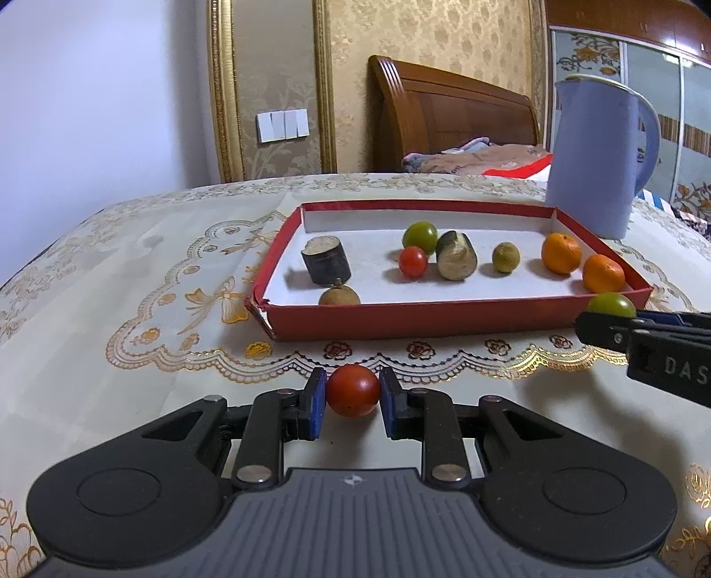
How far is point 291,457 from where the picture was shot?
0.484 ft

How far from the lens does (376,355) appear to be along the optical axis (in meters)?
0.209

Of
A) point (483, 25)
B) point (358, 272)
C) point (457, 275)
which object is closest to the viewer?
point (457, 275)

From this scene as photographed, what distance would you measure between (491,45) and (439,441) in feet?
7.827

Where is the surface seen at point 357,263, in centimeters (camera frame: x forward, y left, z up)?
(30.9, -0.5, 3.0)

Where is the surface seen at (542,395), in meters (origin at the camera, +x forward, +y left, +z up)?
(0.169, -0.114, -0.060)

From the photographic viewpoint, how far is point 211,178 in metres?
0.882

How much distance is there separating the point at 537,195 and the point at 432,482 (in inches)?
23.99

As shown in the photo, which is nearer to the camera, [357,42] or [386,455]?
[386,455]

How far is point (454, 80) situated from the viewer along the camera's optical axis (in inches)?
52.99

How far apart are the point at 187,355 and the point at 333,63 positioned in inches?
44.91

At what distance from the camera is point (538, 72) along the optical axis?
206.9 centimetres

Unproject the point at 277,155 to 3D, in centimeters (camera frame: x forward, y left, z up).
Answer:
(93.5, 22.9, 42.5)

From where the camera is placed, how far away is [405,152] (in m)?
1.151

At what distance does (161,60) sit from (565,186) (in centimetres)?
100.1

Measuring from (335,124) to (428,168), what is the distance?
1.196 ft

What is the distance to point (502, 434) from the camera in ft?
0.235

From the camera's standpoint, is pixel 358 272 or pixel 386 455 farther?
pixel 358 272

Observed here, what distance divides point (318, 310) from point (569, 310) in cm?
17.7

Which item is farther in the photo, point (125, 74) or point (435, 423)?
point (125, 74)

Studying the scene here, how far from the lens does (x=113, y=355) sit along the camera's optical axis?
0.674ft

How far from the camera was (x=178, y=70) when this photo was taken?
683mm

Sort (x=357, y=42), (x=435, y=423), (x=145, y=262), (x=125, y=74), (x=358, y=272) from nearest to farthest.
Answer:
(x=435, y=423), (x=358, y=272), (x=145, y=262), (x=125, y=74), (x=357, y=42)
